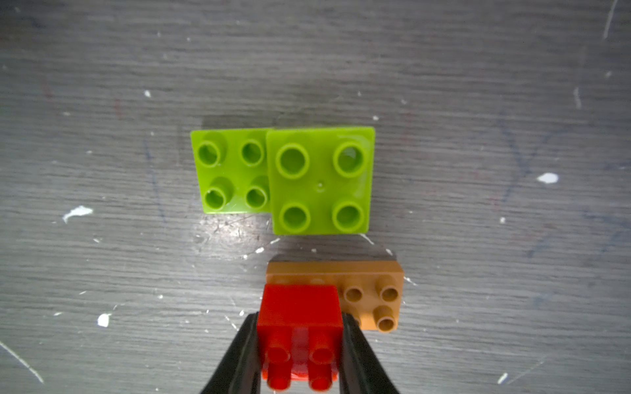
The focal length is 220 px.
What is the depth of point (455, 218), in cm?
9.6
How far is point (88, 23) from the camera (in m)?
0.079
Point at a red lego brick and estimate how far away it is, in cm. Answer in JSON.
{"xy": [299, 326], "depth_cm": 7.9}
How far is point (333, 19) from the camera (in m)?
0.076
